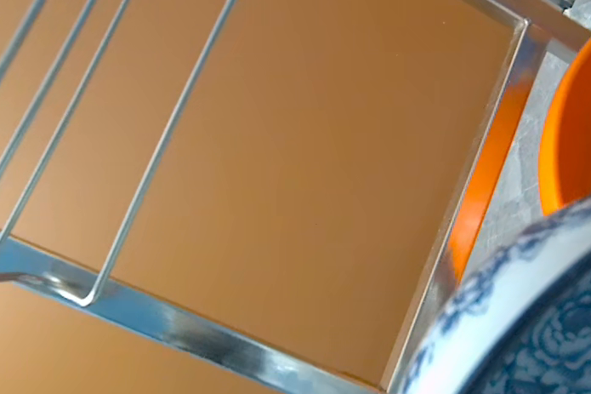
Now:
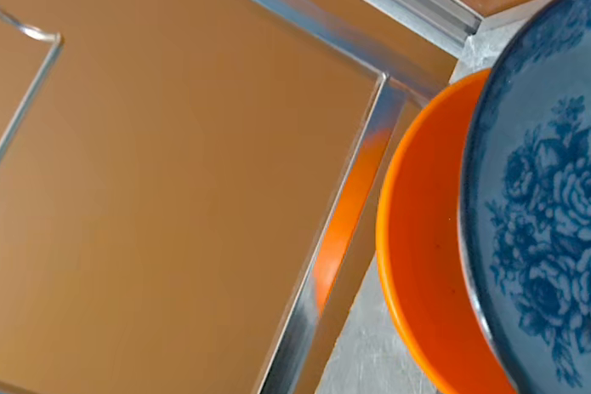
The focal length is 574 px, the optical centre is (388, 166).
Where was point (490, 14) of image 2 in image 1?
out of view
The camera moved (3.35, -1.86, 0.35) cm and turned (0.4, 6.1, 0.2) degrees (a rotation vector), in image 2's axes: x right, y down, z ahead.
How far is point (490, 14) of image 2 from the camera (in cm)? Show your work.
In image 1: out of view, so can't triangulate
Depth ≈ 63.8 cm
